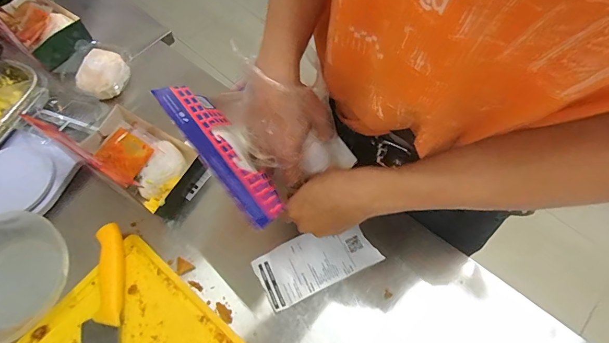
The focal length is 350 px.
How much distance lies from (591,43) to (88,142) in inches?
23.16

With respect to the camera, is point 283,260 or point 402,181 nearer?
point 402,181

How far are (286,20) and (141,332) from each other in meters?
0.42

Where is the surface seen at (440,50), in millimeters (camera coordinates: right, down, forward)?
(85, -77, 222)

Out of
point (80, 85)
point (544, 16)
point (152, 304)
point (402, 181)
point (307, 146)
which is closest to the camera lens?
point (544, 16)

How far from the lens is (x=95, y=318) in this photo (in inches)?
17.52

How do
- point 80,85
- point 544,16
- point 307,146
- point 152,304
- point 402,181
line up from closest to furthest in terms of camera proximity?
point 544,16
point 402,181
point 307,146
point 152,304
point 80,85

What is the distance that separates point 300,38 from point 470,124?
18.3 cm

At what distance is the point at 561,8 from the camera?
185 mm

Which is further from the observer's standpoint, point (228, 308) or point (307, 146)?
point (228, 308)

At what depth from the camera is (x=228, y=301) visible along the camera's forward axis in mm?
486

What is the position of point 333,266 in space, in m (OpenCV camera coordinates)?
(0.039, 0.131, 0.496)

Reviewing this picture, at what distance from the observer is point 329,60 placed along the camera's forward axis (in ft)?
1.14

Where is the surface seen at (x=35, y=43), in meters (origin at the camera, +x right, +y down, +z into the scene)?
(-0.499, -0.236, 0.601)

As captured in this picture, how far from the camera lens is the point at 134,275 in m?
0.48

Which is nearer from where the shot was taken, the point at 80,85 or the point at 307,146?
the point at 307,146

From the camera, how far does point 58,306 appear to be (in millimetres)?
454

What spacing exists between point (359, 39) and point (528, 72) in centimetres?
13.1

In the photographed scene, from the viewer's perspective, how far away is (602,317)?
1456 millimetres

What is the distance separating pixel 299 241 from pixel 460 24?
368 millimetres

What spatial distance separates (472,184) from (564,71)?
0.424ft

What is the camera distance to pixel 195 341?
0.45 m

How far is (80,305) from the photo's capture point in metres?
0.46
